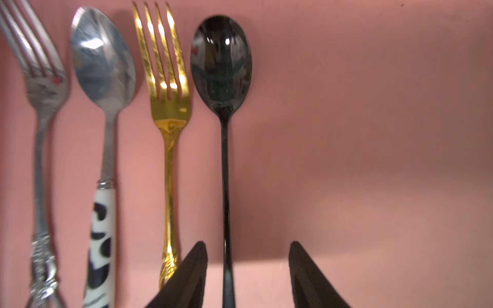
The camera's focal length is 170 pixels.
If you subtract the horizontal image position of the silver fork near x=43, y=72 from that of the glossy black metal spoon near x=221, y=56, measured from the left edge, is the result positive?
yes
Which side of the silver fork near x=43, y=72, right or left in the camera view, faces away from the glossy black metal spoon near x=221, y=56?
left
